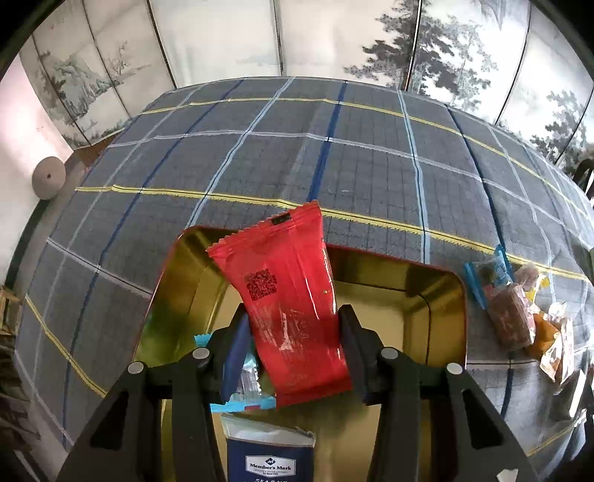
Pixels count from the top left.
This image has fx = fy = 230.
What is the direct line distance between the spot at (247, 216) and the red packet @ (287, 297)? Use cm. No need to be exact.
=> approximately 11 centimetres
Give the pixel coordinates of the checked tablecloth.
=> (297, 148)
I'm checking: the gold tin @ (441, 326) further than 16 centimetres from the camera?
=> no
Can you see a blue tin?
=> no
